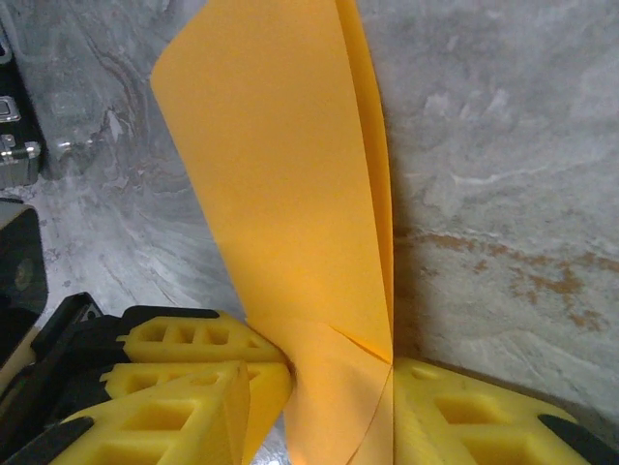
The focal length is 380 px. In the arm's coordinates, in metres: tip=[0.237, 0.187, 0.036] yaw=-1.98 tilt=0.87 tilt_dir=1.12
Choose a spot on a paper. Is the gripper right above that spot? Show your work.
Paper: pixel (265, 87)
Going straight down, the gripper lands at: (370, 339)
Offset right in the image ≈ -0.039 m
Offset up in the image ≈ 0.066 m
Image right, in the arm's axes = (cos(yaw), sin(yaw)) = (cos(-1.98), sin(-1.98)) = (-0.398, -0.917)
Image up, in the arm's axes = (-sin(yaw), cos(yaw)) = (0.917, -0.398)
Move = offset right × image right + offset up × image up = -0.039 × (-0.398, -0.917) + 0.066 × (0.917, -0.398) = (0.076, 0.009) m
Goal = tip + move = (0.237, 0.187) + (0.076, 0.009) = (0.313, 0.196) m
Length of the move = √(0.076² + 0.009²) = 0.077 m
Lined up (within 0.02 m)? 0.077 ≥ 0.02, so no
